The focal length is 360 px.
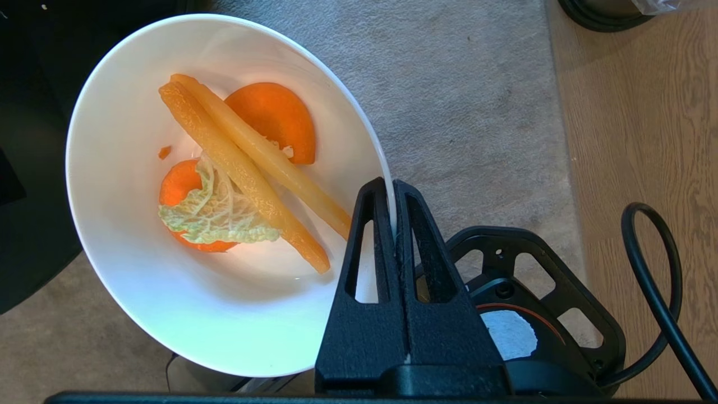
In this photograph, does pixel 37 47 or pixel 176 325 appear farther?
pixel 37 47

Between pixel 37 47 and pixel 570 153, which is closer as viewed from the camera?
pixel 37 47

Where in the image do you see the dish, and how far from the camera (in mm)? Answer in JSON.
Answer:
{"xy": [141, 292], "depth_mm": 134}

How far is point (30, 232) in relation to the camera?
326 mm

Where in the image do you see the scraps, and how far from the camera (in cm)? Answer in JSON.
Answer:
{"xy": [241, 168], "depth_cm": 12.7}

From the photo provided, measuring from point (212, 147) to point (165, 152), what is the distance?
0.033m

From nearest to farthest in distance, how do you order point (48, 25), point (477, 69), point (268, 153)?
point (268, 153) < point (48, 25) < point (477, 69)

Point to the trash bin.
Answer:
(600, 16)

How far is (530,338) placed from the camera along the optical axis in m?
0.200

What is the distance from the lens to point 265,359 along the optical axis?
13.0 centimetres

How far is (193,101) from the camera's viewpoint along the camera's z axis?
12.3 cm

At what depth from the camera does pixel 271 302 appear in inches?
5.89

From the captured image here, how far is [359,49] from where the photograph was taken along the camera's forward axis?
2.228ft

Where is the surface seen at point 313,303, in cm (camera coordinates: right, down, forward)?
(-1.9, 4.1, 14.7)

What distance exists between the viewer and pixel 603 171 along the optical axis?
2.363ft

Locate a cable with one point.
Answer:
(657, 292)

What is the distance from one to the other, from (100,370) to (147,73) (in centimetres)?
104.4

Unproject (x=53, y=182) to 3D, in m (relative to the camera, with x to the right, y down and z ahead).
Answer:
(-0.271, -0.020, 0.314)

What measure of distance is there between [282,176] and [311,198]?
0.013 metres

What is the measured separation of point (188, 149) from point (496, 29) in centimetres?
67.8

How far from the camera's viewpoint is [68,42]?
0.287 m
